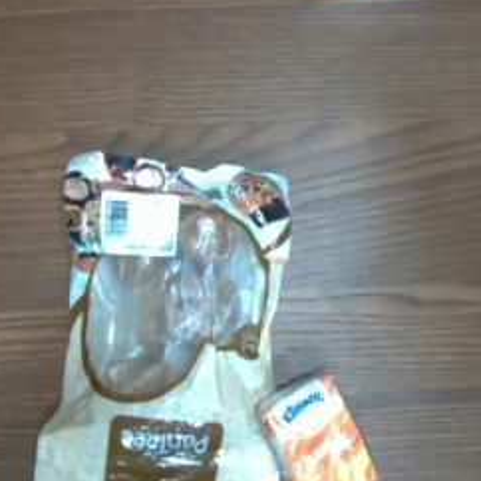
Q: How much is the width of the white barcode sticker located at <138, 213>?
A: 49 mm.
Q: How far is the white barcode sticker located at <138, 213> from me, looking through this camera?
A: 410 mm.
